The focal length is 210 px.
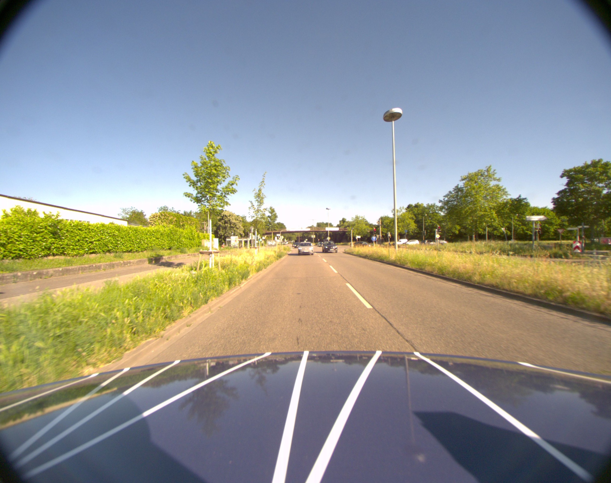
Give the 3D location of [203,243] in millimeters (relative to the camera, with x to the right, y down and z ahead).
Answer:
(-12628, -45, 26205)

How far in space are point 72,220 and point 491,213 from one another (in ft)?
155

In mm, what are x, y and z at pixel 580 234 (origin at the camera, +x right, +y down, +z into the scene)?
(30345, -1014, 23740)

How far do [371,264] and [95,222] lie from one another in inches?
695

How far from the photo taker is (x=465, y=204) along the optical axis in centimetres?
3463

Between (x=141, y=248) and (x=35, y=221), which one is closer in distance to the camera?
(x=35, y=221)

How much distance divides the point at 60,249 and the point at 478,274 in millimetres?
17077

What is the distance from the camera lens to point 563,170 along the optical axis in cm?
3108

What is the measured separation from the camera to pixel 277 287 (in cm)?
825

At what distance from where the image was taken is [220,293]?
19.9 feet

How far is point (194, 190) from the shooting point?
885 centimetres

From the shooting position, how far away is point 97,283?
779cm

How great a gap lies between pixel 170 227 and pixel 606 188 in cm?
5056

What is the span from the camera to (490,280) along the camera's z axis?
6.53m

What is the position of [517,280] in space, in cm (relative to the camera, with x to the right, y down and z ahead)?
(576, 99, 585)

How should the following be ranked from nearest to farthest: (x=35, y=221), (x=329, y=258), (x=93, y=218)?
(x=35, y=221)
(x=93, y=218)
(x=329, y=258)

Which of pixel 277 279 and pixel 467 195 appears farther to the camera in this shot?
pixel 467 195

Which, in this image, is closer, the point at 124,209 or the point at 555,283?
the point at 555,283

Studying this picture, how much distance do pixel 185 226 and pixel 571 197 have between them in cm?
5036

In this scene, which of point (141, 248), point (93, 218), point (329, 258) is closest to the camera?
point (93, 218)

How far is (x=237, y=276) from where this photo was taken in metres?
8.23

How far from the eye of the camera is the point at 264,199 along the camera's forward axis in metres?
17.3

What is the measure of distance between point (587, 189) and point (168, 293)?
49.1m
